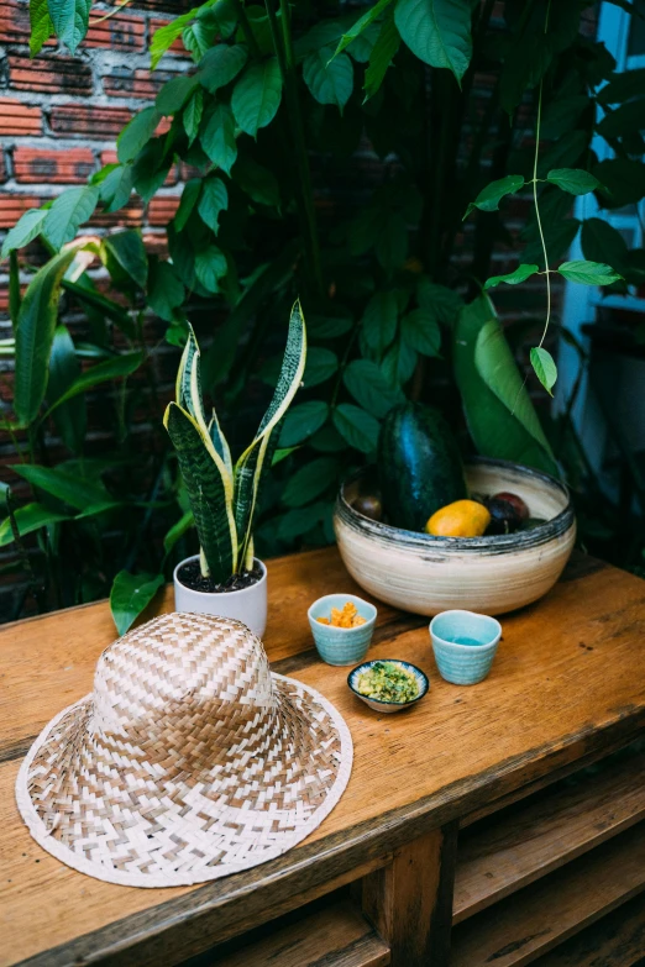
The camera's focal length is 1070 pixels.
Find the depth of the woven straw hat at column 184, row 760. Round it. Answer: Around 1.06 m.
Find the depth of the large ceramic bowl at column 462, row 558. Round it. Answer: Around 1.31 m.
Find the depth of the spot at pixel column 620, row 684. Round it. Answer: Around 1.27 m.
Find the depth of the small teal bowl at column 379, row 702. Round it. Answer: Around 1.20 m.
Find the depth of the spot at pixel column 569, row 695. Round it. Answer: Around 1.25 m.
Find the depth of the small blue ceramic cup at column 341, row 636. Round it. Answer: Around 1.28 m.
